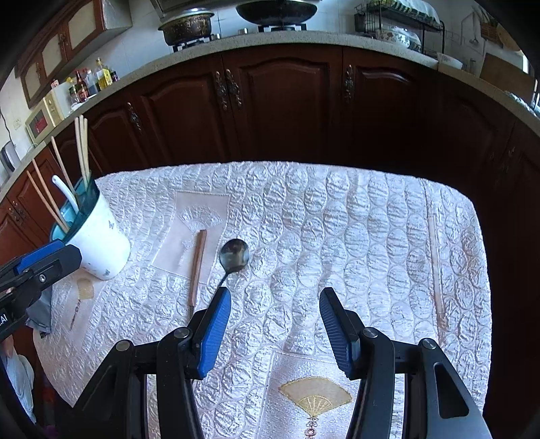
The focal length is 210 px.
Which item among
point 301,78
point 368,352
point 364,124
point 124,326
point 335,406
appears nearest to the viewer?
point 368,352

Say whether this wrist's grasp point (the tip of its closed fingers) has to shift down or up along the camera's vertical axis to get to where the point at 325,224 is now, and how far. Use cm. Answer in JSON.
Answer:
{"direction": "up", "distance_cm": 5.7}

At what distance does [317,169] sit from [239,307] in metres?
0.205

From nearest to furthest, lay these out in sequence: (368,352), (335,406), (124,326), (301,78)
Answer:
(368,352)
(335,406)
(124,326)
(301,78)

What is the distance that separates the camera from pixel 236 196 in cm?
28.5

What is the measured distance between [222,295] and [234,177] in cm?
21.6

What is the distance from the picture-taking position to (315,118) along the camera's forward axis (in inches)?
26.04

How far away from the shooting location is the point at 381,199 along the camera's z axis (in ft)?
0.809

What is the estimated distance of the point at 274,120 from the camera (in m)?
0.677

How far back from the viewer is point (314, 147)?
2.493ft

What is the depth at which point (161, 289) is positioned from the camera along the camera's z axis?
0.797 ft

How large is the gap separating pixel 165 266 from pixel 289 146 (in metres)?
0.683

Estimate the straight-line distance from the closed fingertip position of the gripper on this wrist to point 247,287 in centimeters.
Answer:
11.4

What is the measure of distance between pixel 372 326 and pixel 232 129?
778 millimetres

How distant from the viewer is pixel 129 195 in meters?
0.328

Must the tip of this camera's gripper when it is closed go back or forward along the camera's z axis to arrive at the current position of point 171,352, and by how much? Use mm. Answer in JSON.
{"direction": "back", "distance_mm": 66}

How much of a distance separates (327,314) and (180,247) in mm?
243

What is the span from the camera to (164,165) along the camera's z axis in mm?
838

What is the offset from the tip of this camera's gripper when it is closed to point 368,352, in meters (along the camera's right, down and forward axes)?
(0.036, 0.006, -0.064)

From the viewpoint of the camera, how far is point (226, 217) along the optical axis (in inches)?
11.43

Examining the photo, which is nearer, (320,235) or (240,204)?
(320,235)

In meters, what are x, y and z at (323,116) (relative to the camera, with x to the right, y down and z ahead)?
(0.189, -0.452, 0.651)

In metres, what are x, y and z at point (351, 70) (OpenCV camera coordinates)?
(0.268, -0.573, 0.490)

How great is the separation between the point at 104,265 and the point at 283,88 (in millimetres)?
712

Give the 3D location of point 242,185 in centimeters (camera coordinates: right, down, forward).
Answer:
(-4.1, -7.7, 28.4)

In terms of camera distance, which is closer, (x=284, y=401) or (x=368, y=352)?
(x=368, y=352)

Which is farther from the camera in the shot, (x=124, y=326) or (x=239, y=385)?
(x=124, y=326)
